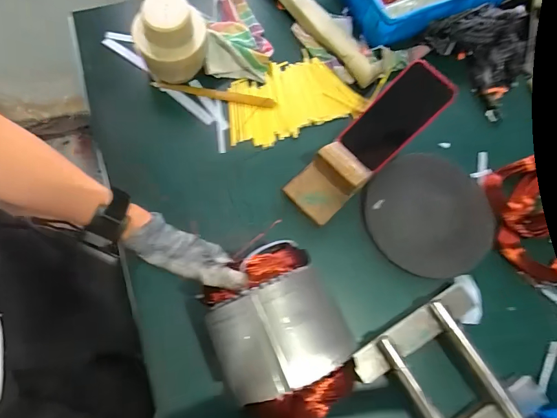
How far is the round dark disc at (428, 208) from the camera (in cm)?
57.2
